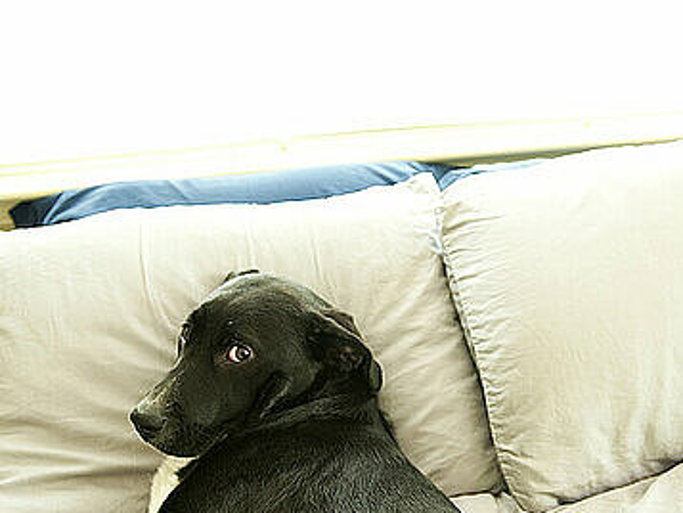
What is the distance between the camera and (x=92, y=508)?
1410mm

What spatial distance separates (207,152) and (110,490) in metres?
0.87

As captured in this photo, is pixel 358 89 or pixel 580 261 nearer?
pixel 580 261

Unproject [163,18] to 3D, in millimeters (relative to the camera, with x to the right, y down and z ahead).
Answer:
(-350, -469, 2020)

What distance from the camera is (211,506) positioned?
1.24 metres

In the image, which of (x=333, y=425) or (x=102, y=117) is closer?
(x=333, y=425)

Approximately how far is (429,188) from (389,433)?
49 centimetres

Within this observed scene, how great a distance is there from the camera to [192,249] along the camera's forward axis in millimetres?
1538

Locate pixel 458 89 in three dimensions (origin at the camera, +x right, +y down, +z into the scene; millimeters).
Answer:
(254, -363, 2186)

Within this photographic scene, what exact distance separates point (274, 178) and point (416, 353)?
1.57 feet

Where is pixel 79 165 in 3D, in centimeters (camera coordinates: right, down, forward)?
(-52, -18, 205)

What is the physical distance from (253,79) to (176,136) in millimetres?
197

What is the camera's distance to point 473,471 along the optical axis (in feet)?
4.99

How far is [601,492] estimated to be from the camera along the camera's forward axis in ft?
4.82

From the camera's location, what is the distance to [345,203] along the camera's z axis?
1638 millimetres

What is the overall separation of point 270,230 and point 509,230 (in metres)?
0.37

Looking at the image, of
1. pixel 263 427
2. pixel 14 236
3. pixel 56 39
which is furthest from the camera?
pixel 56 39

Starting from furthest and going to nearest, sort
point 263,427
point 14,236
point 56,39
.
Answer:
point 56,39, point 14,236, point 263,427

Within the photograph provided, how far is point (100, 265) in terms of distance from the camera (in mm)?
1514

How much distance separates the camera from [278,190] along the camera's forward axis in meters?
1.80

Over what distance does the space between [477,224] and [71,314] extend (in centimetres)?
63

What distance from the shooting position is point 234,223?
1577mm

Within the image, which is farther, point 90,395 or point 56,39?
point 56,39
